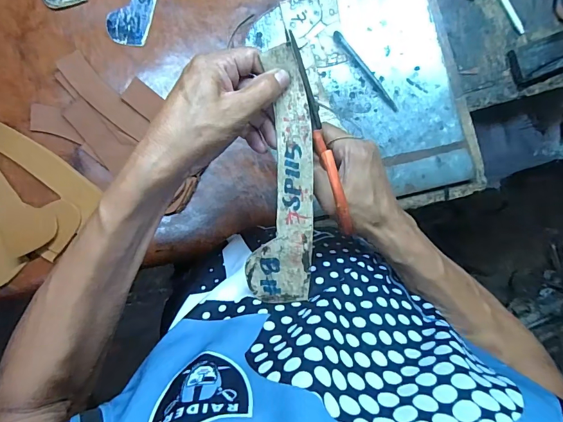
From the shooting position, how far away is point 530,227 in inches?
59.63

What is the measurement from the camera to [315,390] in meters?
0.213

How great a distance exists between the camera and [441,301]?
35.8cm

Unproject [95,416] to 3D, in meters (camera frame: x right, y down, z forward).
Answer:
(-0.118, 0.128, 0.240)

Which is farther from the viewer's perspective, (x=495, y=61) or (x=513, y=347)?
(x=495, y=61)

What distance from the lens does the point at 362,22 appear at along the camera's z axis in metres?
0.505

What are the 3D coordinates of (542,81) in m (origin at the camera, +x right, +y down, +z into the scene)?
(0.386, -0.195, 0.570)

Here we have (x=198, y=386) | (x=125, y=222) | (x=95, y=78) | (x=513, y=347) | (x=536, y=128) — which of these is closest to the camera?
(x=198, y=386)

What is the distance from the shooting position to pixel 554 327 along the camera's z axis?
4.854 ft

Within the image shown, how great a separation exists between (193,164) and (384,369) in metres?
0.192

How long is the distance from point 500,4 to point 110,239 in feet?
2.024

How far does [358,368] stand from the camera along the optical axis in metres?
0.253

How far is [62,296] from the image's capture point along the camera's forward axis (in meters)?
0.267

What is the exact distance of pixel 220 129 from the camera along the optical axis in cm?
26.2

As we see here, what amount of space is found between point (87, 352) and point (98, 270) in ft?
0.238

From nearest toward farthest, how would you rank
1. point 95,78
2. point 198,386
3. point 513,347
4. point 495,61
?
point 198,386 < point 513,347 < point 95,78 < point 495,61

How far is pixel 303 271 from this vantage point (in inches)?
12.64

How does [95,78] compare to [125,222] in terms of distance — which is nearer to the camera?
[125,222]

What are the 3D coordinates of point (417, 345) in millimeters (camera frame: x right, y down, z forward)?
(98, 97, 287)

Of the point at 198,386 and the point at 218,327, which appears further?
the point at 218,327

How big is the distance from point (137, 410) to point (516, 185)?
1584 mm

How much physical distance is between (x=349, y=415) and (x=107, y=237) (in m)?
0.190

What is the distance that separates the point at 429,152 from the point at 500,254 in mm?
1221
